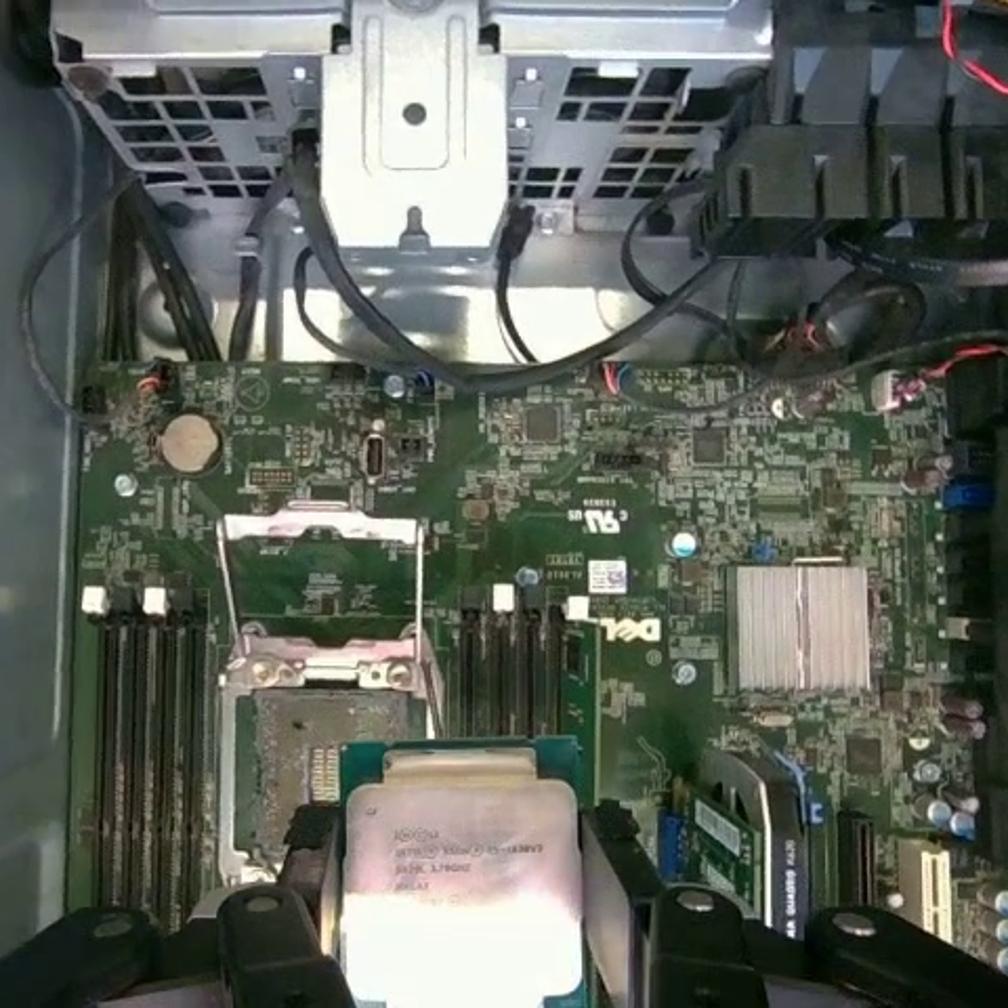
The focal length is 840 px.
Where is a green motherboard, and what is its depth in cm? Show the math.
Location: (616, 544)
Opposite edges: (79, 631), (946, 663)
Size in the image = sqrt((946 - 79)^2 + (663 - 631)^2) = 868 px
Real size: about 29.9 cm
Distance from the camera = focal length * real size / size in the image = 840 * 29.9 / 868 = 28.9 cm
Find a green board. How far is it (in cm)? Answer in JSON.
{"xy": [565, 488], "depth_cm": 29.1}
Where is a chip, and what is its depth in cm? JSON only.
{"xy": [864, 750], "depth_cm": 28.1}
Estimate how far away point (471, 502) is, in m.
0.288
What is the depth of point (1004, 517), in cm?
25.6
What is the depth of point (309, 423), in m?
0.294
